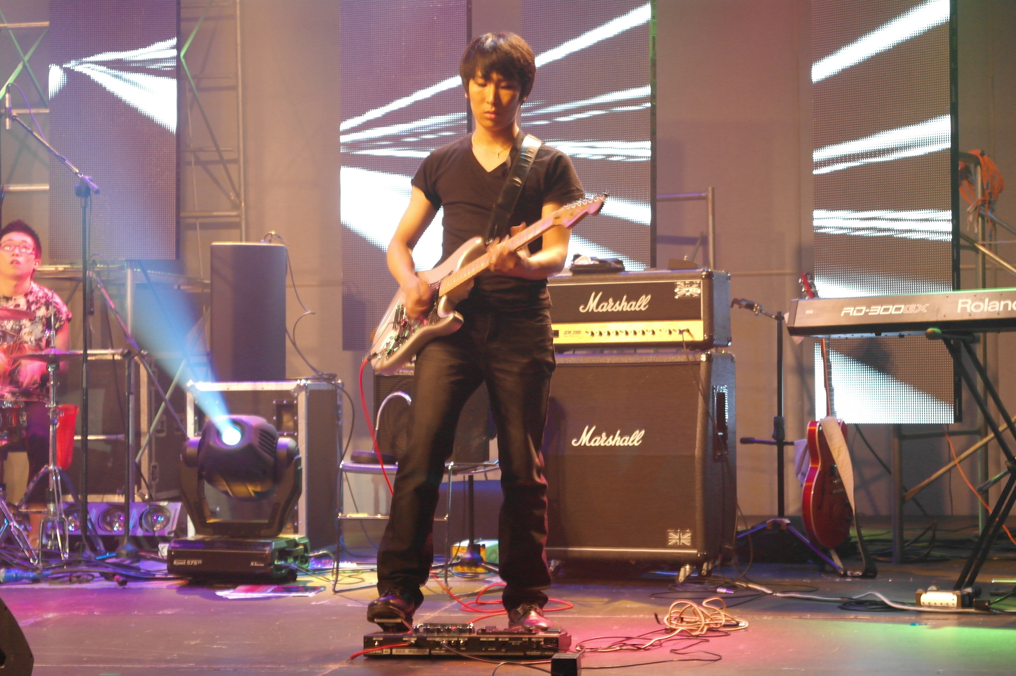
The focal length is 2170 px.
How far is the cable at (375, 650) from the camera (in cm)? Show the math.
Opposite edges: (348, 657), (410, 642)
Actual size ≈ 16.0 cm
Size in the image = √((410 - 348)² + (657 - 642)²) = 64 px
Depth = focal length · actual size / size in the image = 2170 · 16.0 / 64 = 542.5 cm
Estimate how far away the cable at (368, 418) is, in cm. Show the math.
Opposite edges: (367, 355), (390, 495)
Actual size ≈ 38.5 cm
Size in the image = √((390 - 367)² + (495 - 355)²) = 142 px
Depth = focal length · actual size / size in the image = 2170 · 38.5 / 142 = 588.3 cm
